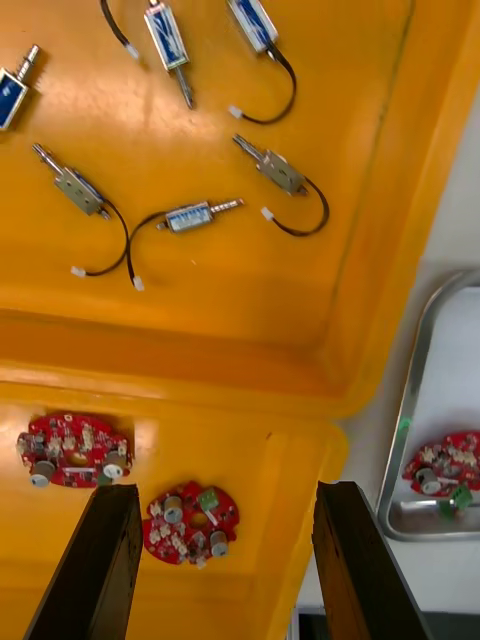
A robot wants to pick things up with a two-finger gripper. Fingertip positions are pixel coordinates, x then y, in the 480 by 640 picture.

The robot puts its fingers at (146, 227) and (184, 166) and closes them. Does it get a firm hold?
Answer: No

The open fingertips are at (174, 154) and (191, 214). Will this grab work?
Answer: No

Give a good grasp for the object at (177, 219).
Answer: [[194, 186], [207, 237]]

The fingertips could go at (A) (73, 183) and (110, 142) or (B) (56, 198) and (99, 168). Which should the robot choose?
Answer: B

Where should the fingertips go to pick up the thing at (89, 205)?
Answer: [[55, 200], [93, 160]]

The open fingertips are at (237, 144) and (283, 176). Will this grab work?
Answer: No

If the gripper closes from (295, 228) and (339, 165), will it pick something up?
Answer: No

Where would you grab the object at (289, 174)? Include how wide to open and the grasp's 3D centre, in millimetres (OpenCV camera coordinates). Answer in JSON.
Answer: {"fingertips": [[249, 186], [283, 138]], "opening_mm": 37, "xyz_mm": [23, -98, 259]}

